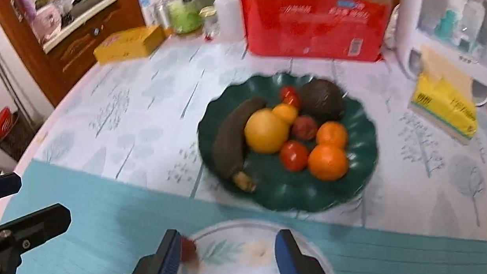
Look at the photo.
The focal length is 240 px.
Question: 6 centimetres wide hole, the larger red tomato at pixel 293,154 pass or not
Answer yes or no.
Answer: Yes

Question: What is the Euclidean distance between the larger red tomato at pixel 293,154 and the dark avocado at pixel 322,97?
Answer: 9.2 centimetres

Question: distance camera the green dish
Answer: 27.1 centimetres

